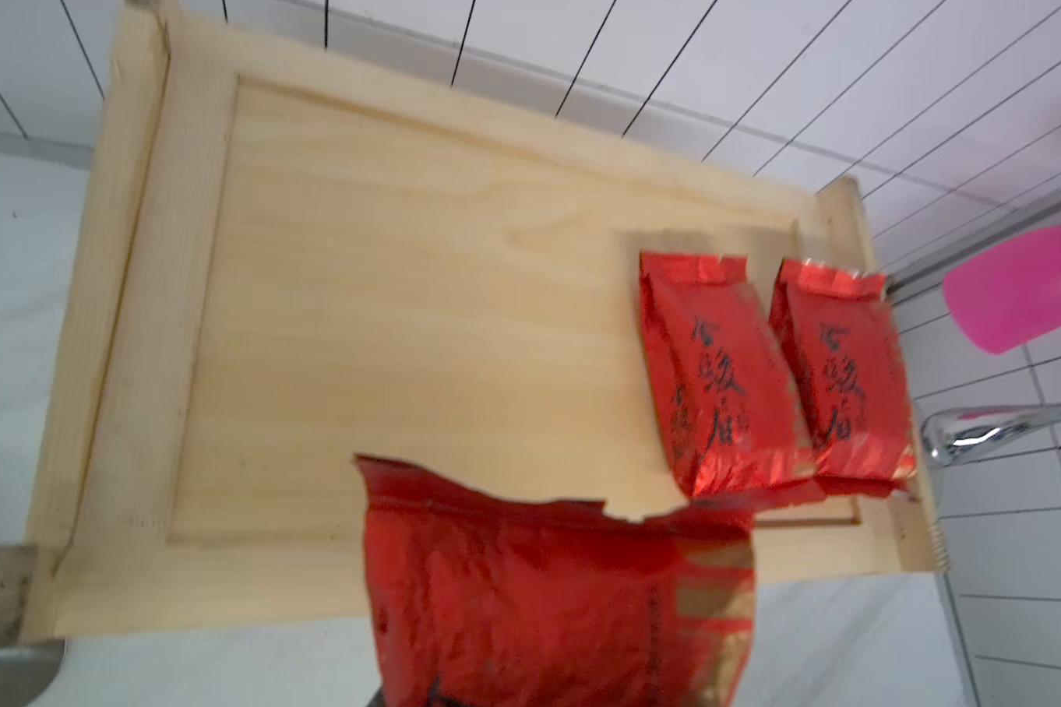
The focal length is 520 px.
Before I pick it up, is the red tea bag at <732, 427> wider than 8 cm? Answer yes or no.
no
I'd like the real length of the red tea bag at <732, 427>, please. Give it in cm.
approximately 9.0 cm
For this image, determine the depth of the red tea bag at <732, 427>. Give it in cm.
approximately 18.9 cm
